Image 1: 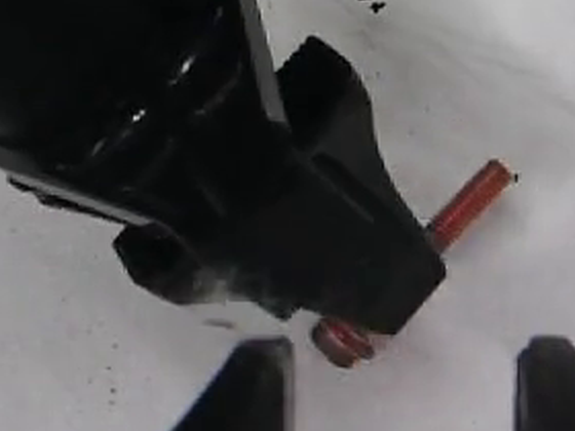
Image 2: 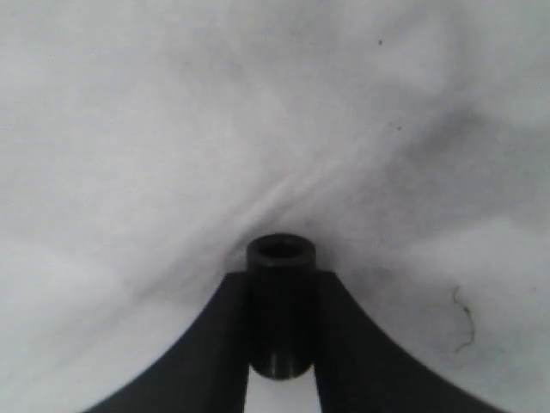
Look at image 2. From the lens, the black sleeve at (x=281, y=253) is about 5 inches away.
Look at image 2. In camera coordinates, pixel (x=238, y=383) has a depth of 4 inches.
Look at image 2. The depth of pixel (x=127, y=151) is 5 inches.
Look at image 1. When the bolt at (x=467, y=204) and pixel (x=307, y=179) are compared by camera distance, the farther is the bolt at (x=467, y=204).
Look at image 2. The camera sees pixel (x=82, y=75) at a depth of 4 inches.
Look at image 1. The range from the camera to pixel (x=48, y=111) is 6 inches.
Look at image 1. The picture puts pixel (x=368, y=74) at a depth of 12 inches.
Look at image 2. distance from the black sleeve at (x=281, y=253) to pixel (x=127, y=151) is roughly 2 inches
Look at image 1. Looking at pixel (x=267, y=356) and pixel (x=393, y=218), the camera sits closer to pixel (x=267, y=356).
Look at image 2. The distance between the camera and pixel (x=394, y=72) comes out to 4 inches.
